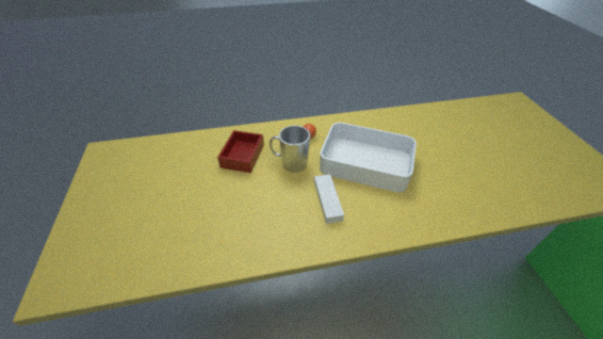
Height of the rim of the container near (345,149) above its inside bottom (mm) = 68
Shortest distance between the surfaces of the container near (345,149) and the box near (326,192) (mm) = 20
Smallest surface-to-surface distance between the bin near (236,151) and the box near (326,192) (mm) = 212
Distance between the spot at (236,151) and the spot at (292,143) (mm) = 207
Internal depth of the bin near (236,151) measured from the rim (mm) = 42
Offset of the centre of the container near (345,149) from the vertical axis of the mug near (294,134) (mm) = 244
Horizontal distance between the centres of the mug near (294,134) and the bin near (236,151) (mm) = 187
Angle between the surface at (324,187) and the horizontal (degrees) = 1
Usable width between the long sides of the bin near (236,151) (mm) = 95
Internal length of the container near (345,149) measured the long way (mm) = 282
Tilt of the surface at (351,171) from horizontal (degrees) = 90
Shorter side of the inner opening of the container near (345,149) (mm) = 192
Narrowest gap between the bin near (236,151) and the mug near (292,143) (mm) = 46
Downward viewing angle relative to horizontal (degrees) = 46
